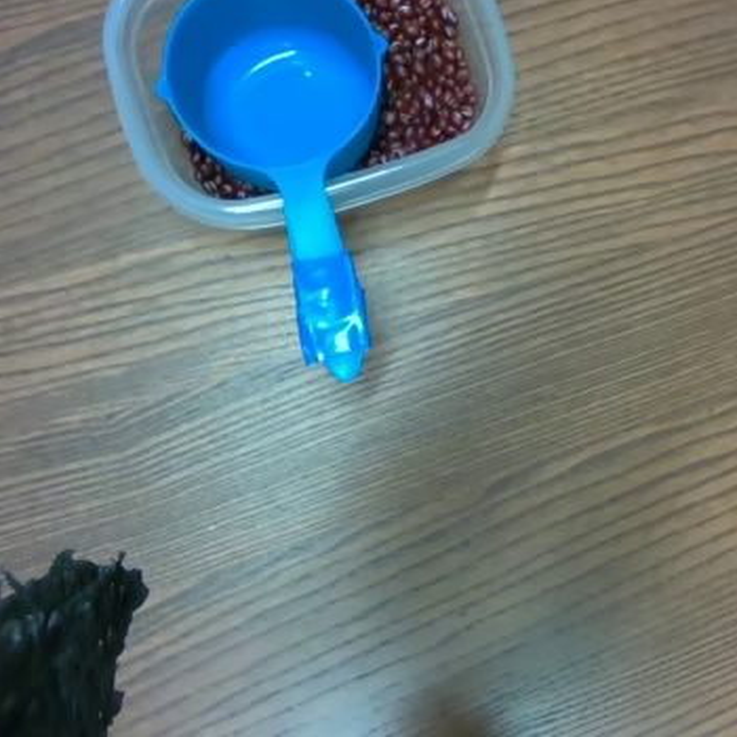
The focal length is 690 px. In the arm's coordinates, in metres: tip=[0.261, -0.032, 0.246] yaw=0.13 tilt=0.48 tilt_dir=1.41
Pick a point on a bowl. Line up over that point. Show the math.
Bowl: pixel (369, 188)
Where the gripper would land: (390, 438)
Offset right in the picture ≈ -0.013 m
Offset up in the picture ≈ 0.111 m
Picture right, in the arm's axes = (cos(yaw), sin(yaw)) = (cos(0.13), sin(0.13)) = (0.992, 0.130)
Picture up, in the arm's axes = (-sin(yaw), cos(yaw)) = (-0.130, 0.992)
Move = offset right × picture right + offset up × picture up = -0.013 × (0.992, 0.130) + 0.111 × (-0.130, 0.992) = (-0.027, 0.108) m
Goal = tip + move = (0.261, -0.032) + (-0.027, 0.108) = (0.234, 0.076) m
Distance to move = √((-0.027)² + 0.108²) = 0.111 m
Lined up already (within 0.02 m)? 0.111 ≥ 0.02, so no
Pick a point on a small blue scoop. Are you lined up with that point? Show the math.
Small blue scoop: pixel (274, 45)
Where the gripper would land: (390, 438)
Offset right in the picture ≈ -0.057 m
Offset up in the picture ≈ 0.186 m
Picture right, in the arm's axes = (cos(yaw), sin(yaw)) = (cos(0.13), sin(0.13)) = (0.992, 0.130)
Picture up, in the arm's axes = (-sin(yaw), cos(yaw)) = (-0.130, 0.992)
Move = offset right × picture right + offset up × picture up = -0.057 × (0.992, 0.130) + 0.186 × (-0.130, 0.992) = (-0.081, 0.177) m
Goal = tip + move = (0.261, -0.032) + (-0.081, 0.177) = (0.180, 0.145) m
Distance to move = √((-0.081)² + 0.177²) = 0.195 m
Lined up (within 0.02 m)? 0.195 ≥ 0.02, so no
